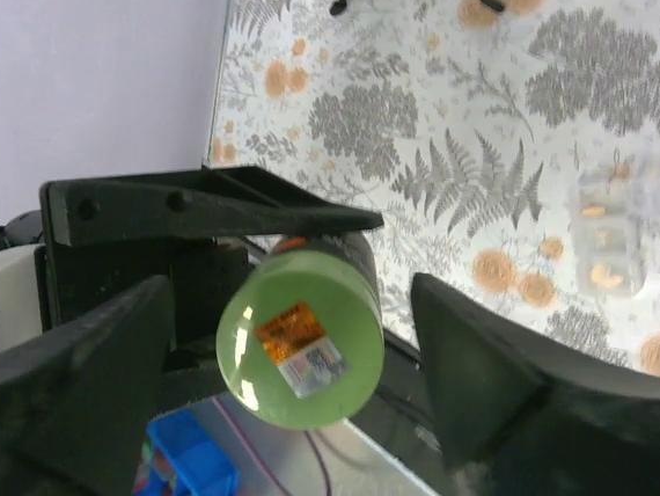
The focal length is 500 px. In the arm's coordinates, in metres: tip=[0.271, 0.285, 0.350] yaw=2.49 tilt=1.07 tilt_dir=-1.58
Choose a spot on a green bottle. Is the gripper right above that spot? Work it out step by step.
Green bottle: at (300, 334)
Where the gripper would land: (290, 285)
Offset right in the image ≈ 0.007 m
Offset up in the image ≈ -0.012 m
Image right, in the arm's axes = (cos(yaw), sin(yaw)) = (cos(2.49), sin(2.49)) = (-0.795, 0.606)
Image up, in the arm's axes = (-sin(yaw), cos(yaw)) = (-0.606, -0.795)
Move = offset right × image right + offset up × image up = 0.007 × (-0.795, 0.606) + (-0.012) × (-0.606, -0.795) = (0.002, 0.014) m
New position = tip + move = (0.271, 0.285) + (0.002, 0.014) = (0.273, 0.299) m
Length of the move = √(0.002² + 0.014²) = 0.014 m
Lined up (within 0.02 m)? 0.014 < 0.02, so yes
